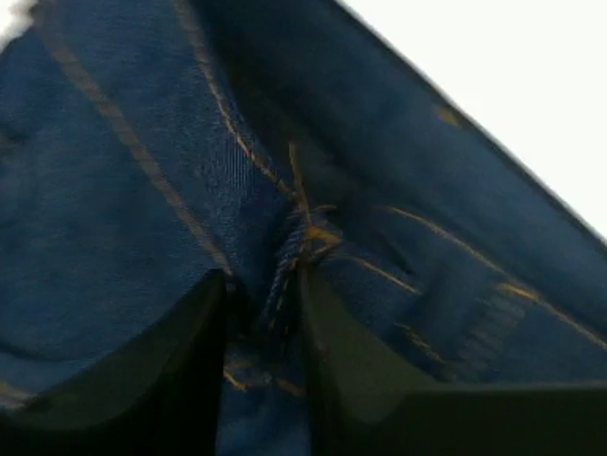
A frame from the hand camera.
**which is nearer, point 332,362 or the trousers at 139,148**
Going with point 332,362.

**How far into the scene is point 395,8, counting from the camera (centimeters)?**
Estimated at 21.7 centimeters.

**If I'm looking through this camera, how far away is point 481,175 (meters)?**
About 0.200 meters.

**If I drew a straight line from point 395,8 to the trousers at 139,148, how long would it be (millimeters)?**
It comes to 105 millimeters.

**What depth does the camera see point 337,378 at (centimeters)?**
Looks like 8.2 centimeters.

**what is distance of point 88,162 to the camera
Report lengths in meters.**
That's 0.235 meters.

